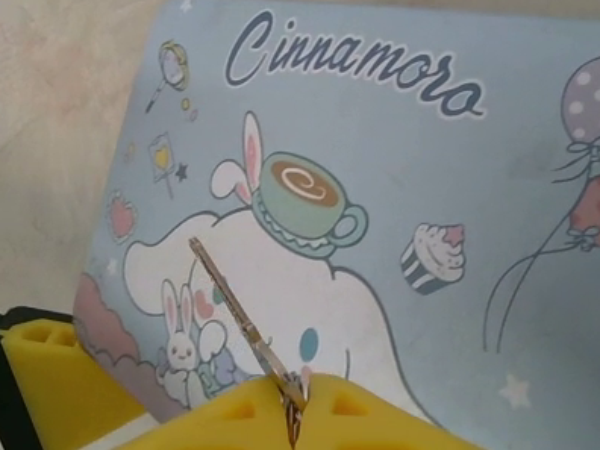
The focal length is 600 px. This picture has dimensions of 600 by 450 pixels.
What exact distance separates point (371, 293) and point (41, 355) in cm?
14.4

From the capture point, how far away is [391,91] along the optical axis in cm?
13.6

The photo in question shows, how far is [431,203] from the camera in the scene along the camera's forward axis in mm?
127

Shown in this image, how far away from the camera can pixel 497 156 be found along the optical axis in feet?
0.39

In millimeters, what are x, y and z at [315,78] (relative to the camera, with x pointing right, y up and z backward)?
(4, 38, -151)

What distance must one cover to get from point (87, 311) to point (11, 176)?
10.83 inches

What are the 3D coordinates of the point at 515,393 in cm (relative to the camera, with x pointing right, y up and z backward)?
(4.0, -3.1, -11.3)

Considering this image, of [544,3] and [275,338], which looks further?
[544,3]

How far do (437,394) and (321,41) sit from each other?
3.50 inches

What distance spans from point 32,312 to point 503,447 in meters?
0.19

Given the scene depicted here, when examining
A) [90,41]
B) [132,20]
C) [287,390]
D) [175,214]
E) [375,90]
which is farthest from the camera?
[90,41]

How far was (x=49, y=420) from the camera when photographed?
0.758ft

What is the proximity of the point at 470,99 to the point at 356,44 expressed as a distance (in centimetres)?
3.5

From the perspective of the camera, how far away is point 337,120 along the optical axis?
146 mm

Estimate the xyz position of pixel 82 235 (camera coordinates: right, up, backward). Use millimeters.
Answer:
(-133, -6, -360)

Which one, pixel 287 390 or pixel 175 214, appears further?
pixel 175 214

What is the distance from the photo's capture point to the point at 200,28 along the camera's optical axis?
18.5 cm

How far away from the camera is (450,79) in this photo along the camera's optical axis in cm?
12.6

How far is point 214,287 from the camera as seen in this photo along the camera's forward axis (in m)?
0.17

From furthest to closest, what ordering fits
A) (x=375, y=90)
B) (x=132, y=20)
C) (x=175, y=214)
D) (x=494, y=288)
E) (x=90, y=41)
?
(x=90, y=41)
(x=132, y=20)
(x=175, y=214)
(x=375, y=90)
(x=494, y=288)

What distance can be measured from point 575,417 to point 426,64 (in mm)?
76

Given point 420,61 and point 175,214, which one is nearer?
point 420,61

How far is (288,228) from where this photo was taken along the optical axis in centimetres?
15.3
